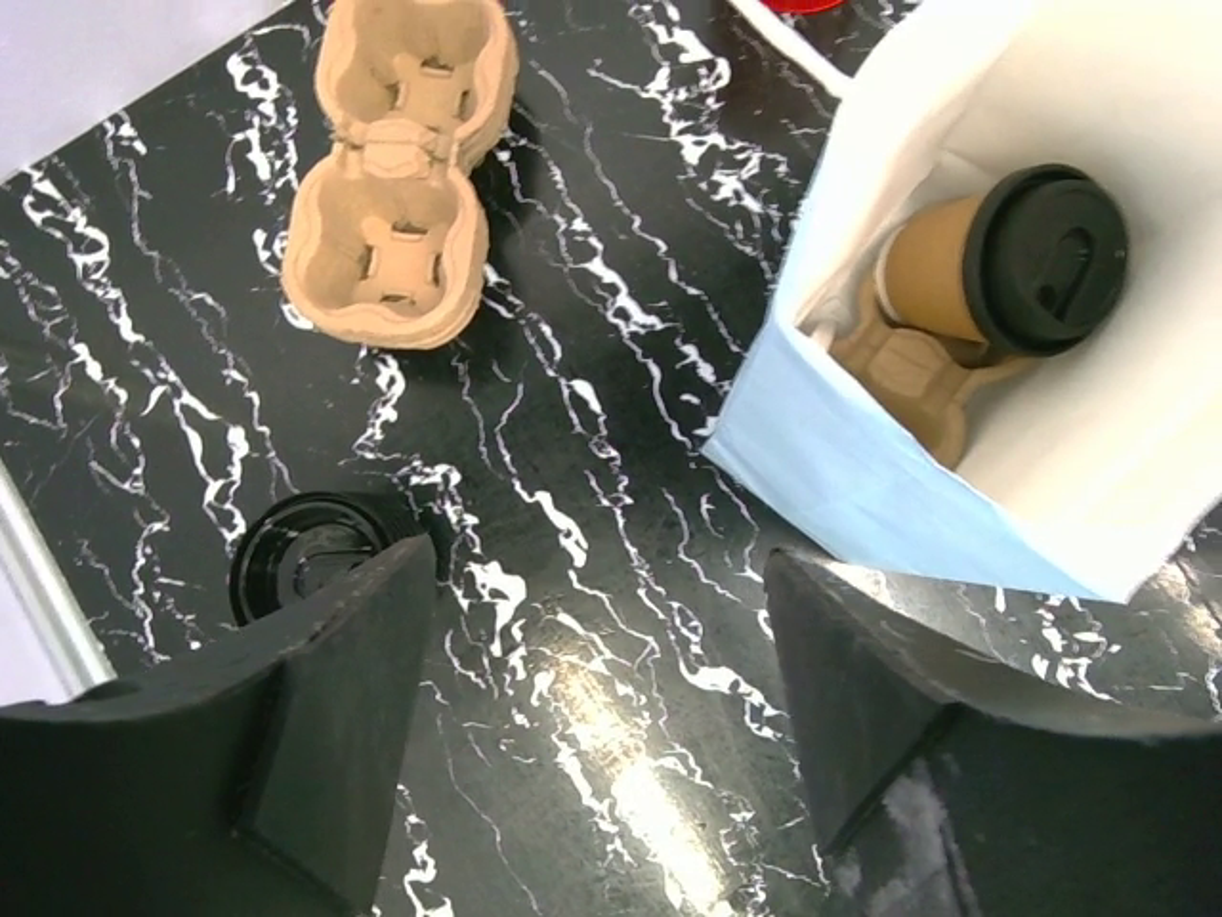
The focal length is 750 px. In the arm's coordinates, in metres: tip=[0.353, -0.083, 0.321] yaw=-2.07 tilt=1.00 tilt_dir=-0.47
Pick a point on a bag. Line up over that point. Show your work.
Bag: at (1083, 478)
Spot straight below the gripper: (633, 566)
Offset right in the image ~ 0.161 m
Offset up in the image ~ 0.031 m
Image right, in the arm's axes = (cos(yaw), sin(yaw)) = (cos(-2.07), sin(-2.07)) = (-0.479, -0.878)
Image up, in the arm's axes = (-sin(yaw), cos(yaw)) = (0.878, -0.479)
Move = offset right * image right + offset up * image up = 0.161 * (-0.479, -0.878) + 0.031 * (0.878, -0.479) = (-0.050, -0.156) m
New position = tip + move = (0.353, -0.083) + (-0.050, -0.156) = (0.303, -0.239) m
Length of the move = sqrt((-0.050)**2 + (-0.156)**2) = 0.164 m
Lined up already (within 0.02 m)? 0.164 >= 0.02, so no
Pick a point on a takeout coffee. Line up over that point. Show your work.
Takeout coffee: at (1012, 268)
Spot straight below the gripper: (633, 566)
Offset right in the image ~ 0.172 m
Offset up in the image ~ 0.132 m
Image right, in the arm's axes = (cos(yaw), sin(yaw)) = (cos(-2.07), sin(-2.07)) = (-0.479, -0.878)
Image up, in the arm's axes = (-sin(yaw), cos(yaw)) = (0.878, -0.479)
Move = offset right * image right + offset up * image up = 0.172 * (-0.479, -0.878) + 0.132 * (0.878, -0.479) = (0.034, -0.214) m
New position = tip + move = (0.353, -0.083) + (0.034, -0.214) = (0.387, -0.297) m
Length of the move = sqrt(0.034**2 + (-0.214)**2) = 0.217 m
Lined up already (within 0.02 m)? 0.217 >= 0.02, so no
